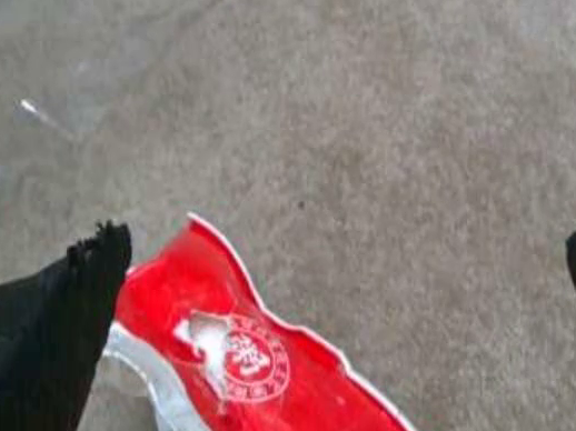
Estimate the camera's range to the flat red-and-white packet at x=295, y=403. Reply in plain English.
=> 215 millimetres or so.
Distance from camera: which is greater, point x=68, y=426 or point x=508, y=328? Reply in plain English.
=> It's point x=508, y=328.
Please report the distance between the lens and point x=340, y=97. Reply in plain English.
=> Estimated at 374 millimetres.
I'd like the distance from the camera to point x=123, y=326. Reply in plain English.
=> Close to 212 millimetres.
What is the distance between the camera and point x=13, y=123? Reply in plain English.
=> Roughly 368 millimetres from the viewpoint.
